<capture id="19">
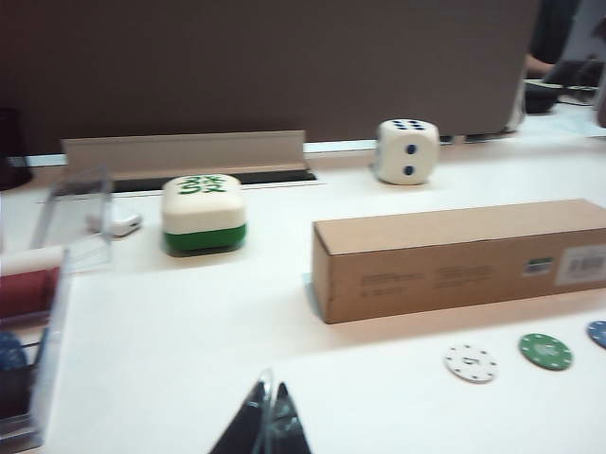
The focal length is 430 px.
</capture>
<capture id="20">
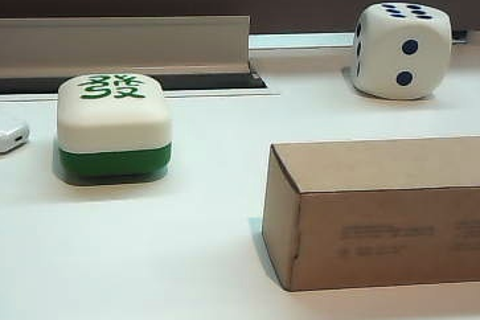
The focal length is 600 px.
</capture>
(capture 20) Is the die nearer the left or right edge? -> Right.
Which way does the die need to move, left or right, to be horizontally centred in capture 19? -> Left.
